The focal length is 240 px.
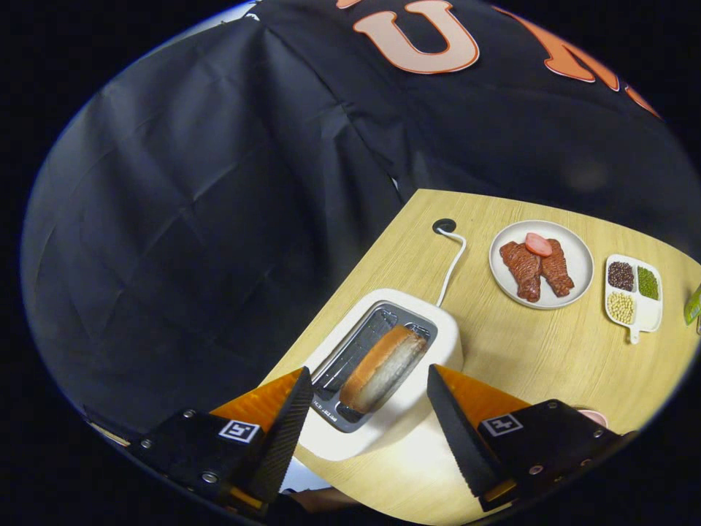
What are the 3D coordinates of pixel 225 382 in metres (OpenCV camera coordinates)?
(-0.474, 0.494, 0.693)

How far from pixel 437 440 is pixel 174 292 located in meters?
0.749

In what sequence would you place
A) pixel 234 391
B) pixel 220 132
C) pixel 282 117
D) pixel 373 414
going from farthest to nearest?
pixel 234 391
pixel 282 117
pixel 220 132
pixel 373 414

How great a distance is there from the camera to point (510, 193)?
0.571 m

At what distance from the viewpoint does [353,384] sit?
0.482ft

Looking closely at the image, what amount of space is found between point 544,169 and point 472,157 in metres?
0.231

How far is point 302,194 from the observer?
0.789 metres

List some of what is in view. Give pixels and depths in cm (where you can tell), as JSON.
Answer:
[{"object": "round plate", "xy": [580, 257]}, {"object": "white toaster", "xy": [397, 416], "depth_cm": 15.4}, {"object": "wooden table", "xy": [536, 358], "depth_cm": 23.7}, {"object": "green packet", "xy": [698, 298]}, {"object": "white cord", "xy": [452, 267]}]

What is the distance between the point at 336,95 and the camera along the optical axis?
621 mm

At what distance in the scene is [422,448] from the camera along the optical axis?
224 mm

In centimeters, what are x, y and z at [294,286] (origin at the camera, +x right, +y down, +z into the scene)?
(-20.4, 9.7, 85.3)

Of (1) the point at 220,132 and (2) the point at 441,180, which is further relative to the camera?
(2) the point at 441,180

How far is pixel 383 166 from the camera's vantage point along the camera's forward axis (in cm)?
83.6

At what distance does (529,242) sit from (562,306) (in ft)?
0.472

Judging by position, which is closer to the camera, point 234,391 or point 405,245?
point 405,245

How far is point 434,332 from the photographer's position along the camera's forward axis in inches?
7.70

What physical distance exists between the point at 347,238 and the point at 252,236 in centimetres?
36.2

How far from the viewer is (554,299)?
0.885 ft
